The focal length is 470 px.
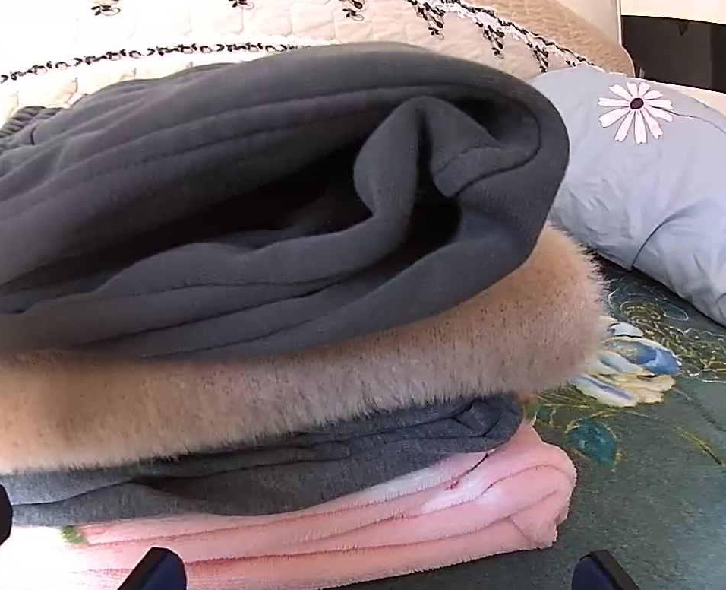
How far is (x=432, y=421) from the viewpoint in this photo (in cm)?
14.6

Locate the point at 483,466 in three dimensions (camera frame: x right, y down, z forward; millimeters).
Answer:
(46, 63, 162)

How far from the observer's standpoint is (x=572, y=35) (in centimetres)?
96.2

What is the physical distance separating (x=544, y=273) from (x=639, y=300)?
0.476 metres

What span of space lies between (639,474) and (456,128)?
0.697 feet

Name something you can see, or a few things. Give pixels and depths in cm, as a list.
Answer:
- thinner grey garment [253,464]: 13.6 cm
- pink garment [367,533]: 15.1 cm

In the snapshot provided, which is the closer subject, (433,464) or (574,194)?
(433,464)

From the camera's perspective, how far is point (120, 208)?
9.7 cm

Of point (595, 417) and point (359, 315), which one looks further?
point (595, 417)

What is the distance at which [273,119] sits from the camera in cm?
9.2

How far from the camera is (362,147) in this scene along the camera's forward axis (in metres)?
0.098

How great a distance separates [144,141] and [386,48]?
55 mm

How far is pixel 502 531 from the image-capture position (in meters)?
0.160

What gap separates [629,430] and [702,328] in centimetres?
29.8

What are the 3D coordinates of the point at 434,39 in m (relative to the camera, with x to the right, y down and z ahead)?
(0.107, -0.418, 0.662)

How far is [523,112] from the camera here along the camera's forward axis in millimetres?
87

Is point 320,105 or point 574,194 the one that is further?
point 574,194

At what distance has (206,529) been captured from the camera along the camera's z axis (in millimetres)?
135
